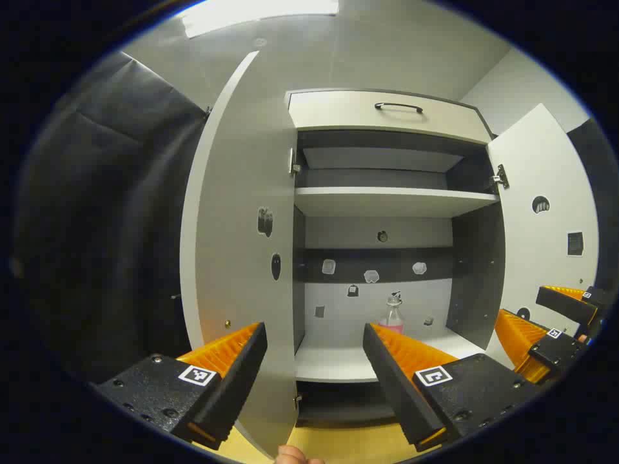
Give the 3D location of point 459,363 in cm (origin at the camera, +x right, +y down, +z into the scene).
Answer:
(6.9, 7.0, 5.8)

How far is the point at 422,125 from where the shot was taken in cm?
37.1

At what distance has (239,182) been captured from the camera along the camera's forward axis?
16.3 centimetres

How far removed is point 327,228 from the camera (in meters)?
0.632

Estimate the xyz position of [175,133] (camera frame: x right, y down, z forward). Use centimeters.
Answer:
(-50.5, -41.7, 56.9)

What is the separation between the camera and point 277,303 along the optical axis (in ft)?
0.845

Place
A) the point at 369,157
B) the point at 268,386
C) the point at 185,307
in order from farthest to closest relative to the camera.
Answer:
the point at 369,157 > the point at 268,386 > the point at 185,307

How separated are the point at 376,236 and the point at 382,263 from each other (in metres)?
0.097

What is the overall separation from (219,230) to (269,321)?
0.153 m

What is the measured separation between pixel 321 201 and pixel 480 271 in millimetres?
476

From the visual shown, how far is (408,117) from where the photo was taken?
1.237 ft

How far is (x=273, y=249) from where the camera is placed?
0.252 metres

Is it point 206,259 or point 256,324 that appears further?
point 256,324

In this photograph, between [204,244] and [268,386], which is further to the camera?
[268,386]

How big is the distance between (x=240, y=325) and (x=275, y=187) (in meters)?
0.192

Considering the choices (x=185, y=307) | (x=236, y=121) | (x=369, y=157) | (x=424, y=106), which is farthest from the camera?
(x=369, y=157)

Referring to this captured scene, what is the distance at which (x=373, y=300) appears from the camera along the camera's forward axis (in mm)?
591

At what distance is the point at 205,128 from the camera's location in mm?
119

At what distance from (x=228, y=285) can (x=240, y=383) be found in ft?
0.273

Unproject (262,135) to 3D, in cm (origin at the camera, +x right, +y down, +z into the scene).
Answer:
(-5.4, -12.3, 20.5)

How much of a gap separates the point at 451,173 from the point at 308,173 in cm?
49.1

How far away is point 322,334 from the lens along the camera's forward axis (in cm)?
59.4

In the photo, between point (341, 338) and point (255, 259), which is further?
point (341, 338)
